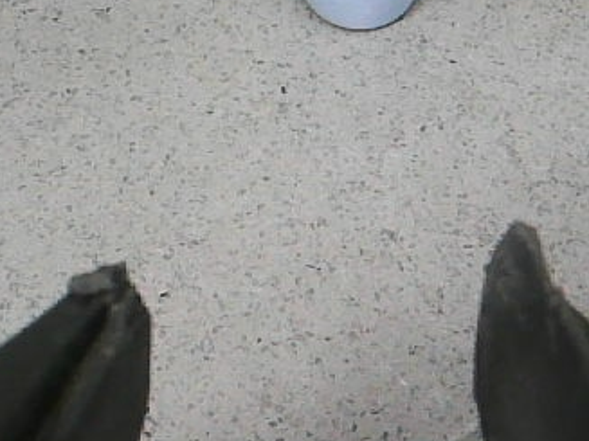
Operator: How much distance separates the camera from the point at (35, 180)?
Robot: Close to 35.6 centimetres.
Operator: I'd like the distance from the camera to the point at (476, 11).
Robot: That's 39.8 centimetres.
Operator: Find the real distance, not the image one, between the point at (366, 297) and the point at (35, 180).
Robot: 13.9 centimetres or so.
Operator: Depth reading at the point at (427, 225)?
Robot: About 34.8 centimetres from the camera.
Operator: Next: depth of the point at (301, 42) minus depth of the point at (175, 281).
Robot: Roughly 5.2 centimetres farther from the camera.
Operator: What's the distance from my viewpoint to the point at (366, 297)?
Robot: About 33.4 centimetres from the camera.
